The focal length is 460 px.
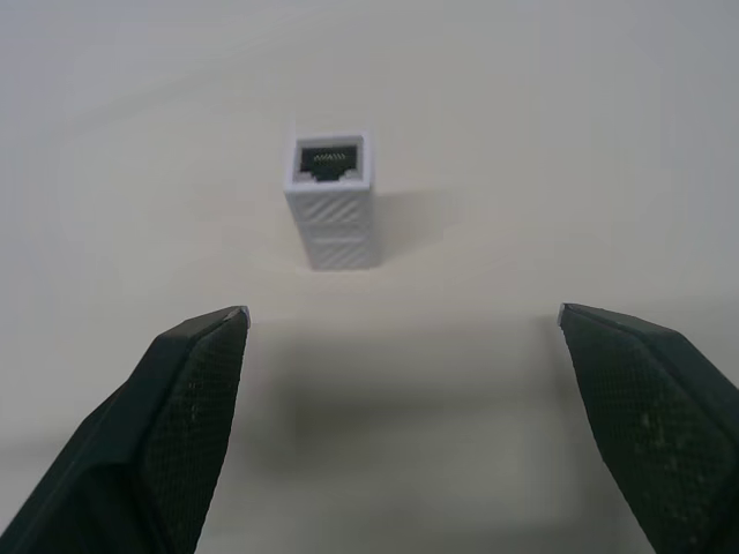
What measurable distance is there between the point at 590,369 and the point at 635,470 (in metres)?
0.020

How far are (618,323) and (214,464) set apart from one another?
7.4 cm

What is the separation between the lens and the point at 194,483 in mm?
69

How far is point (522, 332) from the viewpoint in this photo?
0.368 ft

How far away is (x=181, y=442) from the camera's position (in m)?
0.066

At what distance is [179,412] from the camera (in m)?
0.065

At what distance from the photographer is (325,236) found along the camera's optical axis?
4.30 inches

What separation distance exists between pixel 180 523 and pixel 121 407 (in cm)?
1.9

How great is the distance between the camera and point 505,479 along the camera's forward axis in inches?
3.65

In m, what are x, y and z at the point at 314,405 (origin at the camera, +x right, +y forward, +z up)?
(-0.012, 0.101, -0.028)

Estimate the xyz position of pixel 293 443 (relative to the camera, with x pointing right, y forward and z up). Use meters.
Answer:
(-0.016, 0.095, -0.035)

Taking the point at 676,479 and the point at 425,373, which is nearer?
the point at 676,479

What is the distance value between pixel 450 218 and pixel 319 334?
0.163 ft

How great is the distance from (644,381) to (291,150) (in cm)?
7.9

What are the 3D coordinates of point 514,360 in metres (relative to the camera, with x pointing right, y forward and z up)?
(0.035, 0.109, -0.020)

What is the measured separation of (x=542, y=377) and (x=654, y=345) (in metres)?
0.038

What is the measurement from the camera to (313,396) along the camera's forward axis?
0.103 m

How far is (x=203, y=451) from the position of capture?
7.3cm

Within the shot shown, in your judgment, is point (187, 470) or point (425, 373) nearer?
point (187, 470)

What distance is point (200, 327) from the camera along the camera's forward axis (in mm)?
80

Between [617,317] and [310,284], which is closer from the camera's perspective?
[617,317]
